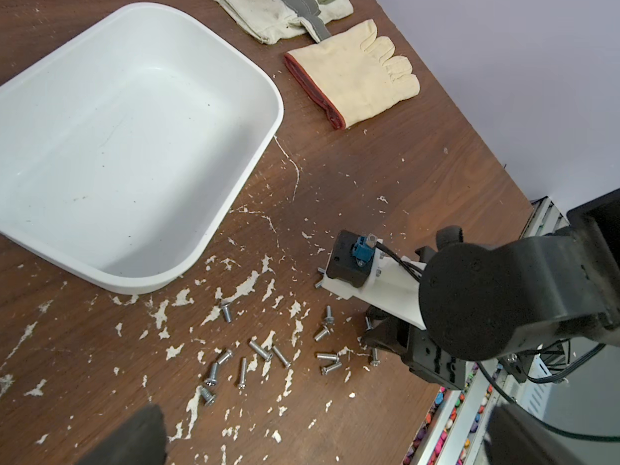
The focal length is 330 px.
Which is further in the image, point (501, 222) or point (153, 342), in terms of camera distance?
point (501, 222)

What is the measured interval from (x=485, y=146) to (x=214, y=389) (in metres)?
0.618

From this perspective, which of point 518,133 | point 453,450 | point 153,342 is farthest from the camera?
point 518,133

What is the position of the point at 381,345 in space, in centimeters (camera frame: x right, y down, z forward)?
(6.2, 9.1, 28.6)

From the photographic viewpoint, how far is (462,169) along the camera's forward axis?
56.8 centimetres

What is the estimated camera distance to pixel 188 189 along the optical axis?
12.87 inches

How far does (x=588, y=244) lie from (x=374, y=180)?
12.05 inches

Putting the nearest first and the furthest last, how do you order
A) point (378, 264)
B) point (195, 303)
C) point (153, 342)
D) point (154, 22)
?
point (378, 264) < point (153, 342) < point (195, 303) < point (154, 22)

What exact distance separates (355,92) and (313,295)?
0.284 m

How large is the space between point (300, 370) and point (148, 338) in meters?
0.132

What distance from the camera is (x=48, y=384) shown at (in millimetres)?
232

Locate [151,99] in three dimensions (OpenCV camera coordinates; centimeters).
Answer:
(-16.0, -12.6, 34.6)

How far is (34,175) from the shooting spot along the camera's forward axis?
0.273 m

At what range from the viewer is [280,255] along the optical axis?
0.347 metres

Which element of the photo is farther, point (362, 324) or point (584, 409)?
point (584, 409)

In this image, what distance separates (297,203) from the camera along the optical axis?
1.253 feet

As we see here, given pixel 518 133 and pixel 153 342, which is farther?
pixel 518 133

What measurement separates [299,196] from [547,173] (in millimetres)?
547

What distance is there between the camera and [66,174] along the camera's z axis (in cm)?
28.4

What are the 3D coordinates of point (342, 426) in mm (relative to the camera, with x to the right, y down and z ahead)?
(30, 167, 308)

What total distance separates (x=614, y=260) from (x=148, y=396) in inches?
11.80

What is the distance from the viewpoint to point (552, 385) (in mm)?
455

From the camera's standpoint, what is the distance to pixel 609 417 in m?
0.487
